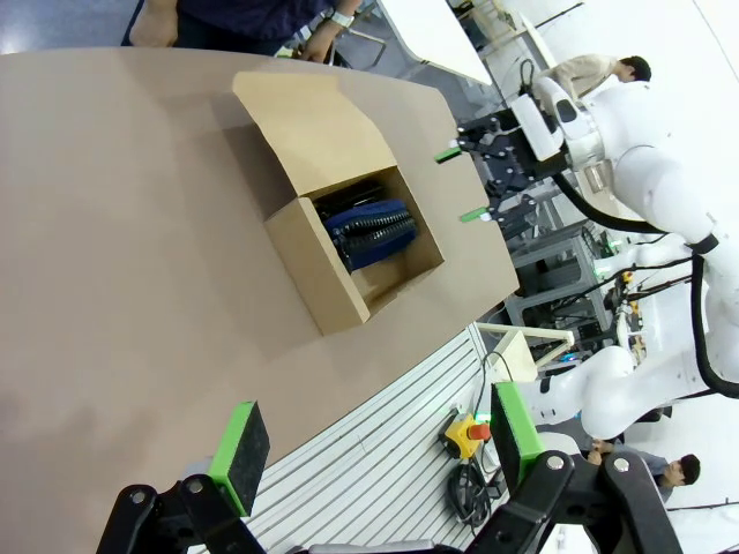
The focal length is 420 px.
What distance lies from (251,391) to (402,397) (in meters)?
0.442

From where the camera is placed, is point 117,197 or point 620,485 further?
point 117,197

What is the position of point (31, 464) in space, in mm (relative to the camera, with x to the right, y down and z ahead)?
(-325, 174, 278)

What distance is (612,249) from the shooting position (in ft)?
8.590

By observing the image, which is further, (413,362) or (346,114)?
(413,362)

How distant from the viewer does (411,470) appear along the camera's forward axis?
81.7cm

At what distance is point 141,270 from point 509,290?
872mm

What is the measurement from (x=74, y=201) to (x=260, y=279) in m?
0.258

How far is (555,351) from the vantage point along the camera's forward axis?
4.789ft

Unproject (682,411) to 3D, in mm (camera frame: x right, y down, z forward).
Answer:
(2404, 988, 2479)

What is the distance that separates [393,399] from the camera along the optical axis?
83.8cm

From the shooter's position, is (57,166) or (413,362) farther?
(413,362)

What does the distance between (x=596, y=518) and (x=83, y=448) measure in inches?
16.92

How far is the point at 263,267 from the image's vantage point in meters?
0.544

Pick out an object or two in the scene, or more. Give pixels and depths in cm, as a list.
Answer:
- box (314,257): 51.8 cm
- yellow-and-red stop button (472,433): 87.0 cm

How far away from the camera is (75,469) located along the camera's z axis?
1.020 ft

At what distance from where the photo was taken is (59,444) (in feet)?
1.007

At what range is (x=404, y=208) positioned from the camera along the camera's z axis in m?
0.649
